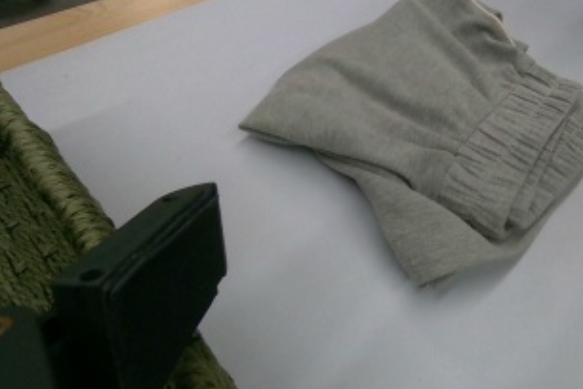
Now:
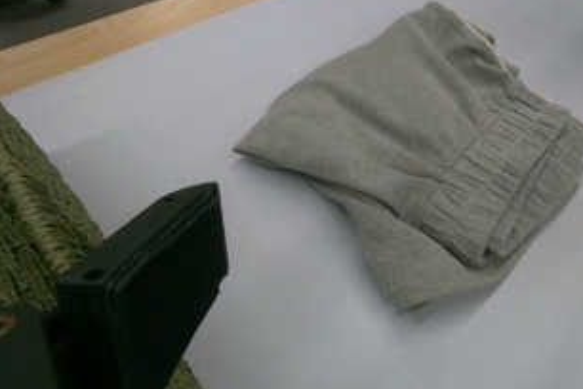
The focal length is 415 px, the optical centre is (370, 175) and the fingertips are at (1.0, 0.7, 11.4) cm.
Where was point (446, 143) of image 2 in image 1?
[460, 117]
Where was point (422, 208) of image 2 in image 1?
[439, 180]
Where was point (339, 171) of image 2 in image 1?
[352, 144]
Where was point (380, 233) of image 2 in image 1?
[397, 206]
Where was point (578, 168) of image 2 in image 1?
out of view
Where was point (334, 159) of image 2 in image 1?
[346, 132]
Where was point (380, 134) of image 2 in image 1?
[390, 110]
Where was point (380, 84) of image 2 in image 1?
[387, 61]
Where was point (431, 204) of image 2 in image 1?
[449, 176]
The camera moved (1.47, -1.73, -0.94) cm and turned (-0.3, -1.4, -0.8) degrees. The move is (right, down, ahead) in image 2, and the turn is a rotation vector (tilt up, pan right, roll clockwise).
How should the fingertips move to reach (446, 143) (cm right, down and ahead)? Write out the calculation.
Same point in image 1: (460, 117)
Lens distortion: small
Without the rotation = (460, 117) rotated by (0.3, 1.4, 0.8) degrees = (472, 116)
Parallax in y = 116 - 143 = -27 px
Pixels from centre = 116 - 175 = -59 px
Depth = (focal length · move down - pixels from centre · move ahead) / parallax = (415 · (-1.73) - (-59) · (-0.94)) / (-27) = (-717.95 - 55.46) / (-27) = -773.41 / (-27) = 28.6 cm
Right of the camera = (x - centre x) · depth / focal length = (446 - 370) · 28.6 / 415 = 5.2 cm
Down from the camera = (y - centre y) · depth / focal length = (143 - 175) · 28.6 / 415 = -2.2 cm
Offset = (right, down, depth) - fingertips = (5.2, -2.2, 28.6) - (1.0, 0.7, 11.4) = (4.2, -2.9, 17.2) cm
Between the fingers? no
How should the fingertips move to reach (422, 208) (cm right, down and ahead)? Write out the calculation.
Same point in image 1: (439, 180)
Lens distortion: small
Without the rotation = (439, 180) rotated by (0.3, 1.4, 0.8) degrees = (449, 179)
Parallax in y = 179 - 208 = -29 px
Pixels from centre = 179 - 175 = 4 px
Depth = (focal length · move down - pixels from centre · move ahead) / parallax = (415 · (-1.73) - 4 · (-0.94)) / (-29) = (-717.95 - (-3.76)) / (-29) = -714.19 / (-29) = 24.6 cm
Right of the camera = (x - centre x) · depth / focal length = (422 - 370) · 24.6 / 415 = 3.1 cm
Down from the camera = (y - centre y) · depth / focal length = (208 - 175) · 24.6 / 415 = 2.0 cm
Offset = (right, down, depth) - fingertips = (3.1, 2.0, 24.6) - (1.0, 0.7, 11.4) = (2.1, 1.3, 13.2) cm
Between the fingers? no
